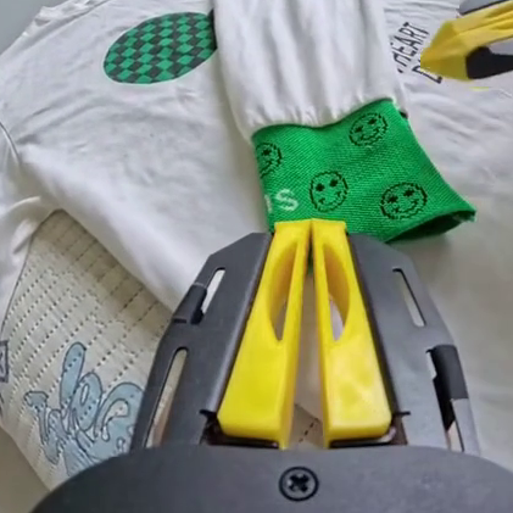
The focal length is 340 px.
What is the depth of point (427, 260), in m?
0.19
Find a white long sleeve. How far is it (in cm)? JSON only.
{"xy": [121, 155], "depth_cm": 22.9}
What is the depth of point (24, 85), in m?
0.28
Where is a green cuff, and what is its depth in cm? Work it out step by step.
Location: (358, 173)
Endpoints: (263, 197), (431, 162)
Apparent size = √((431 − 263)² + (197 − 162)²) = 172 px
Actual size ≈ 10.6 cm
Distance from the camera = focal length × actual size / apparent size = 340 × 10.6 / 172 = 21.0 cm
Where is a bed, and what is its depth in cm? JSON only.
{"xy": [84, 374], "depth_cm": 16.8}
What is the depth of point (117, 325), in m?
0.18
